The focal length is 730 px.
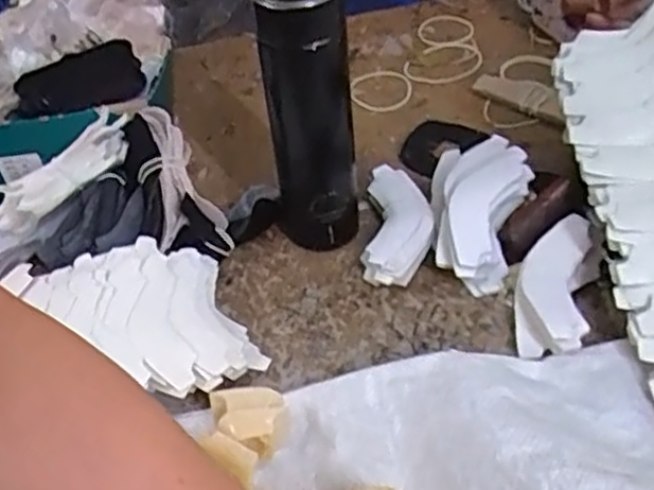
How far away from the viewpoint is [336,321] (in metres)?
0.57

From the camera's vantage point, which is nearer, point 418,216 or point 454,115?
point 418,216

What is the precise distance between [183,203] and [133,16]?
226 mm

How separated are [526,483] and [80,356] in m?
0.28

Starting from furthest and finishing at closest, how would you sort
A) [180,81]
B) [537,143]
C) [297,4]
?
1. [180,81]
2. [537,143]
3. [297,4]

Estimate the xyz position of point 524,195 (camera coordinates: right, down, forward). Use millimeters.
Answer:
(161, -41, 610)

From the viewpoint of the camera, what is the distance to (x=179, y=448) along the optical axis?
268 mm

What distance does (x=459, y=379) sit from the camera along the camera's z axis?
0.48 meters

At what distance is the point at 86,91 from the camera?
0.63m

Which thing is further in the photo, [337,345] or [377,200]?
[377,200]

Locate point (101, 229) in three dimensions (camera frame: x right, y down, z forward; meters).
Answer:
(-0.181, -0.012, 0.577)

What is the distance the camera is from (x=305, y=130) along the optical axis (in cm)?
55.9

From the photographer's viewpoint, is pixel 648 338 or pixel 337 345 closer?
pixel 648 338

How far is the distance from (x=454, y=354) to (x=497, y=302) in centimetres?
8.0

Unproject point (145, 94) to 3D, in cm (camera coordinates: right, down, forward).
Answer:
(-16.1, -13.3, 63.5)

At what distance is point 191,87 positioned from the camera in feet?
2.67

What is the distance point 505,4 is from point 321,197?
1.456 ft

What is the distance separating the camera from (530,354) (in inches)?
20.29

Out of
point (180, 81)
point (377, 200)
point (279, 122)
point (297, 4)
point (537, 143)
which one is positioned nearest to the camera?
point (297, 4)

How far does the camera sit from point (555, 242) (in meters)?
0.58

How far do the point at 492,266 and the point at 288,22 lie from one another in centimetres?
24.3

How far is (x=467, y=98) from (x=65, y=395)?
1.985ft

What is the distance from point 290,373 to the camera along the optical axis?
53.4cm
